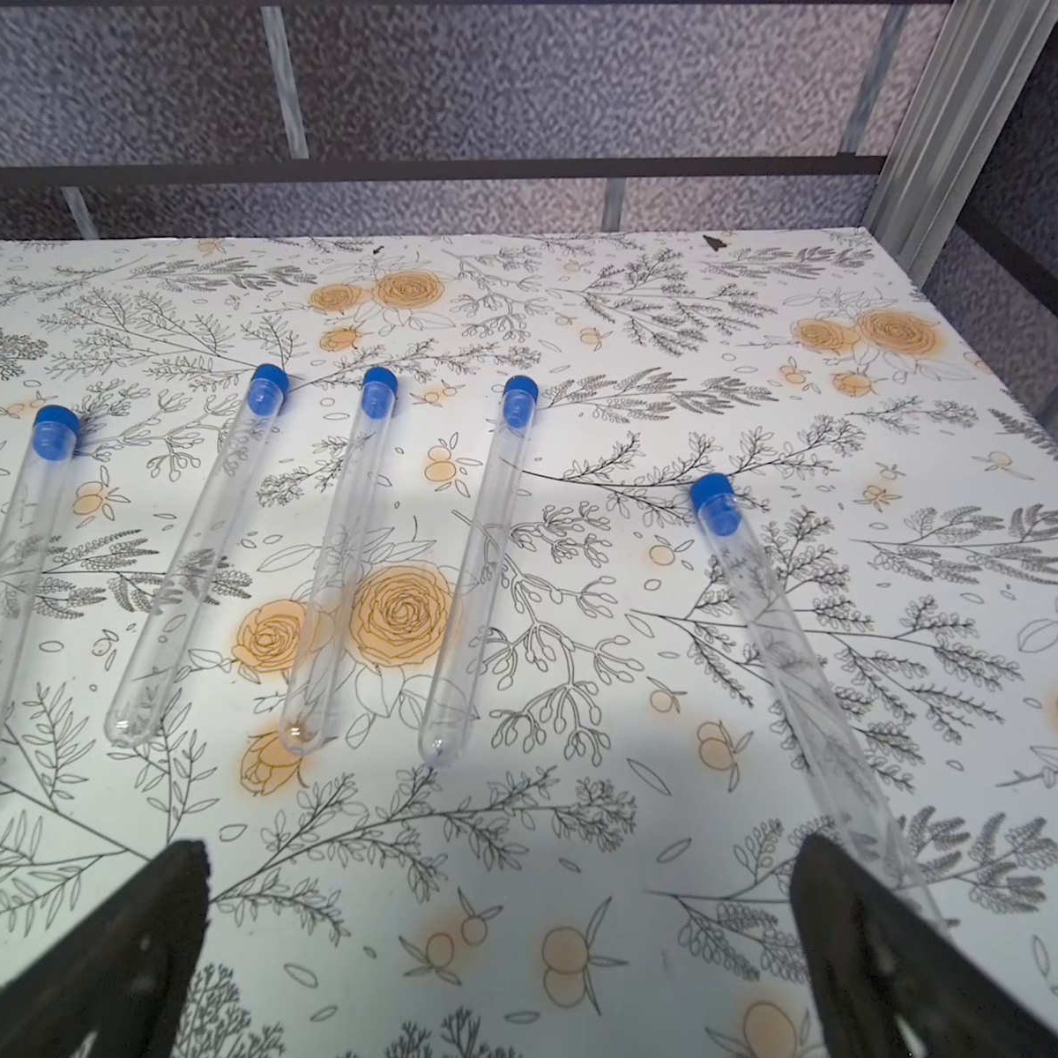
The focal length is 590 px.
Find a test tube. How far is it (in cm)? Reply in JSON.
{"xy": [157, 670], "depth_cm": 18.6}
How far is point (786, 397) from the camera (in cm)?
27.7
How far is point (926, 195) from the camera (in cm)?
39.2
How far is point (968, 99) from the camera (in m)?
0.360
